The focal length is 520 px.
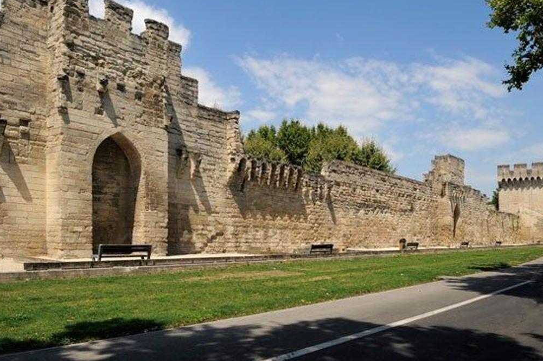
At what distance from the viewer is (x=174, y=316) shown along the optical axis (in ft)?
25.7

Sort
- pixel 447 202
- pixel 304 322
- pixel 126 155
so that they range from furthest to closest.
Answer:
pixel 447 202 > pixel 126 155 > pixel 304 322

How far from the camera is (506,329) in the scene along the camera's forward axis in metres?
7.46

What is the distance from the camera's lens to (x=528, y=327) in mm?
7688

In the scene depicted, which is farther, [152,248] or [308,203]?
[308,203]

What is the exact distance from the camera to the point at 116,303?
8.97m

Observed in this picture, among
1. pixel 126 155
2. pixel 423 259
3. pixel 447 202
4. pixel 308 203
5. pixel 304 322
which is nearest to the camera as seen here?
pixel 304 322

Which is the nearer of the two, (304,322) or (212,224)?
(304,322)

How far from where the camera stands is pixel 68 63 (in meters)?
17.0

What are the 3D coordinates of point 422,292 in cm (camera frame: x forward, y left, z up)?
(1153, -334, -248)

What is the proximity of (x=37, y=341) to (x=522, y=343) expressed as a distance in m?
5.95

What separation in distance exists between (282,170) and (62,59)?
12374 millimetres

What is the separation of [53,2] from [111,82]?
3.17 metres

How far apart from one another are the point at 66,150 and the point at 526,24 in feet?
47.4

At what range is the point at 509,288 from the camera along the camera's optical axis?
40.9 ft

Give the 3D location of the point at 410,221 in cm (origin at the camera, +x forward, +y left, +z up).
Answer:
(3753, -1006, -299)

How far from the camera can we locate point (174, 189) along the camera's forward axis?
21.2 meters

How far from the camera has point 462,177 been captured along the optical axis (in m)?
45.5

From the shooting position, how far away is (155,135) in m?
19.9

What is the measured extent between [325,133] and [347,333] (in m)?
53.4

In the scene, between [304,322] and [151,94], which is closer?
[304,322]

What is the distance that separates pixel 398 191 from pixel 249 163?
50.8ft

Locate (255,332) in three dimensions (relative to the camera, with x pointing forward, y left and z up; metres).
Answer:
(6.94, 0.21, -2.02)
